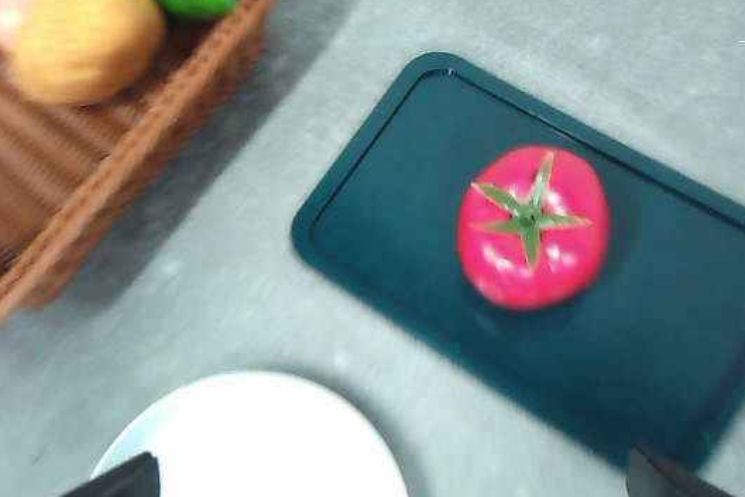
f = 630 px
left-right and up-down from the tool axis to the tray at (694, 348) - 16 cm to the right and 7 cm down
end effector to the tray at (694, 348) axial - 21 cm
